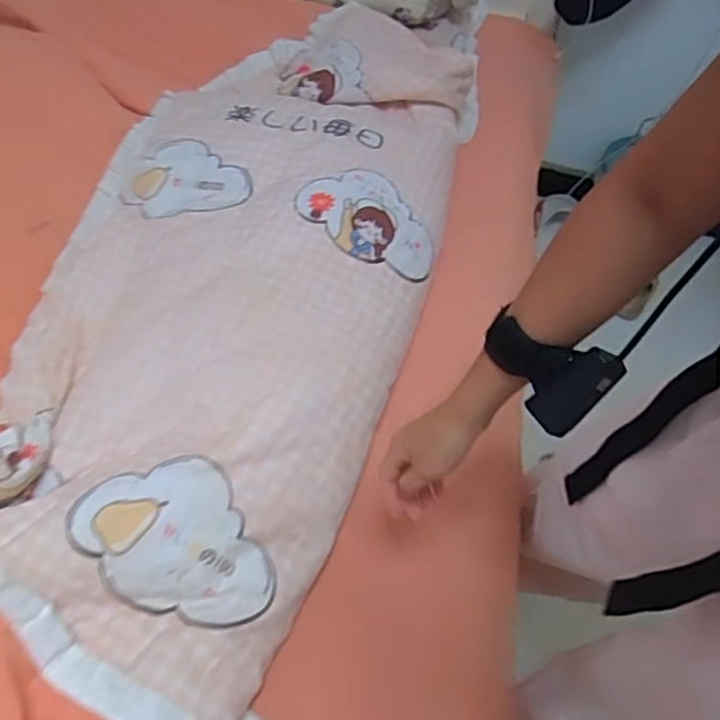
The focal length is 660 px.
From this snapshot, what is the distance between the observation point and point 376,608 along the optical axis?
75.3 cm

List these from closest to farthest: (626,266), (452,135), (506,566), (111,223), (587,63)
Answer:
1. (626,266)
2. (506,566)
3. (111,223)
4. (452,135)
5. (587,63)

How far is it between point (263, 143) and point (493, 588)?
27.05 inches

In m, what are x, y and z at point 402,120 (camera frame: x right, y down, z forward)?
(0.069, -0.407, 1.091)

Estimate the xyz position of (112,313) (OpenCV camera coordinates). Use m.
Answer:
(-0.330, -0.062, 0.844)

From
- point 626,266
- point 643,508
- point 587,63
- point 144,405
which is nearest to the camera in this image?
point 626,266

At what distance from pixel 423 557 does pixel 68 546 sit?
0.389 metres

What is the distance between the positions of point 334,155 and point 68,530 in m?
0.618

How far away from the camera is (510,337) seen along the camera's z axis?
1.692 ft

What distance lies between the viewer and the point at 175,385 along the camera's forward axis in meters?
0.746

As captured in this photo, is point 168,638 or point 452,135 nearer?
point 168,638

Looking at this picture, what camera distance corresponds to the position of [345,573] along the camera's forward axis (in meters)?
0.771

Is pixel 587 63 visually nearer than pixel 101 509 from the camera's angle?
No

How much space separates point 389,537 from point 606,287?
453mm

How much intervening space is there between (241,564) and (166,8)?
1.136m

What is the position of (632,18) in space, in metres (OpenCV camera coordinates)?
(0.537, -0.684, 1.312)

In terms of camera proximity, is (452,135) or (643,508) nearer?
(643,508)

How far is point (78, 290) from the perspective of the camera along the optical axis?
86.3 cm

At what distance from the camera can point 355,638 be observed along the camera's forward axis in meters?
0.733

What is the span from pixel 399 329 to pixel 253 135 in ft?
1.311

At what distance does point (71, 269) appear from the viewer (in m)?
0.882

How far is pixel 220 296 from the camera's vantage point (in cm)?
81.0

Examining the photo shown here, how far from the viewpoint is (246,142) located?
38.68 inches
